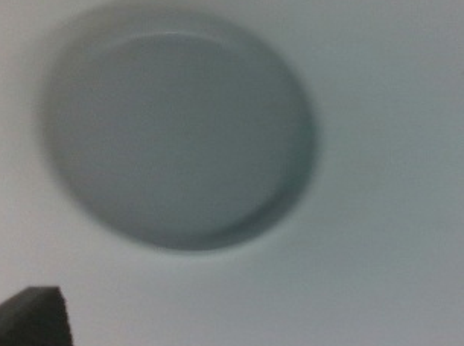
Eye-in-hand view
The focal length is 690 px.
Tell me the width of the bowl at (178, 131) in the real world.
The bowl at (178, 131): about 19.8 centimetres.

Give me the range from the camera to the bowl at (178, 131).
Looks like 48.5 centimetres.

